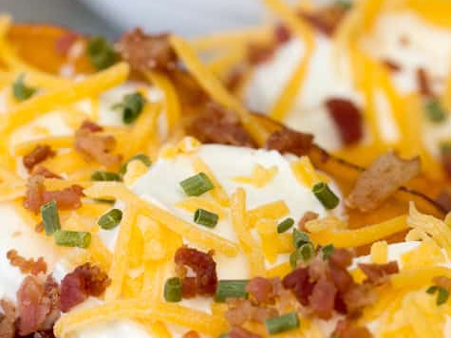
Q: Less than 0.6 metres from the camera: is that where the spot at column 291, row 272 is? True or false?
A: True
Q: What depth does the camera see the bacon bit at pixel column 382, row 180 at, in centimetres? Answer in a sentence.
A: The range from the camera to the bacon bit at pixel column 382, row 180 is 33.7 centimetres.
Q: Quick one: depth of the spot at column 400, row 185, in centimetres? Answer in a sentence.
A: In camera coordinates, the spot at column 400, row 185 has a depth of 33.7 centimetres.
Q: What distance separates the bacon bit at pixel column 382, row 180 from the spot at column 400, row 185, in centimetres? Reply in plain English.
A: Straight-line distance, the bacon bit at pixel column 382, row 180 to the spot at column 400, row 185: 0.3 centimetres.
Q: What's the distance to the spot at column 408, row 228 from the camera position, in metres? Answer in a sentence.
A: The spot at column 408, row 228 has a depth from the camera of 0.331 metres.
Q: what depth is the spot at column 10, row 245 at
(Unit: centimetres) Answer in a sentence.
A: In camera coordinates, the spot at column 10, row 245 has a depth of 32.6 centimetres.
